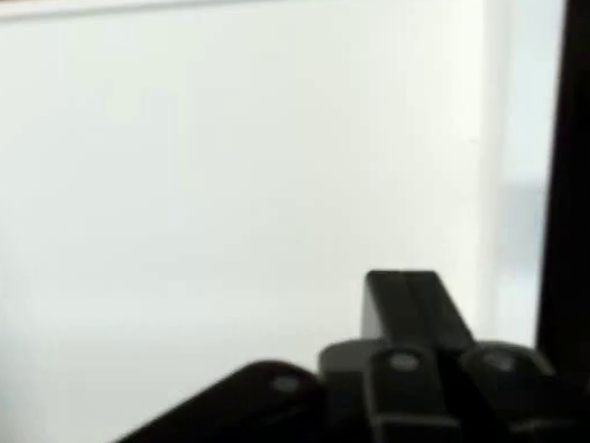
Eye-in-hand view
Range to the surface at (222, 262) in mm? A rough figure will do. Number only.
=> 376
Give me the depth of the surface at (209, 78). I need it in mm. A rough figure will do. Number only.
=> 326
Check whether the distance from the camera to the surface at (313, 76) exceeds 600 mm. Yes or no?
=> No.
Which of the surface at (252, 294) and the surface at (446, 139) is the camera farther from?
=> surface at (252, 294)
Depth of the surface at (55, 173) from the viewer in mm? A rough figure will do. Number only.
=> 360
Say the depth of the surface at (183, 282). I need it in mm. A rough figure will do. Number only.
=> 386
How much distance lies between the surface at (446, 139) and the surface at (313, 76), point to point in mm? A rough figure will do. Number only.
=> 57
